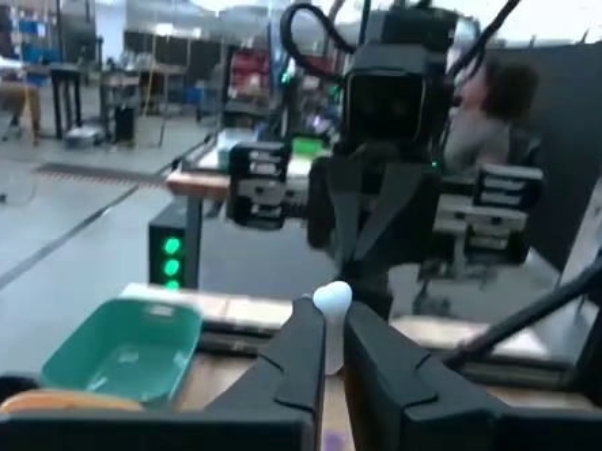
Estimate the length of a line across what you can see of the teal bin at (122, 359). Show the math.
True span ≈ 16.2 cm
Edge pixels: (69, 338), (191, 360)
Span in the image = √((191 - 69)² + (360 - 338)²) = 124 px
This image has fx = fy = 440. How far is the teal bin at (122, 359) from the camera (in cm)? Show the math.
Depth = focal length · true span / span in the image = 440 · 16.2 / 124 = 57.5 cm
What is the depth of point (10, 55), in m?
4.808
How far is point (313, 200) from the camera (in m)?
0.262
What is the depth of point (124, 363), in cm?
60.9
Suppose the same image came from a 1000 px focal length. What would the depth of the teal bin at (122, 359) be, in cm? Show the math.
Depth = focal length · true span / span in the image = 1000 · 16.2 / 124 = 130.6 cm
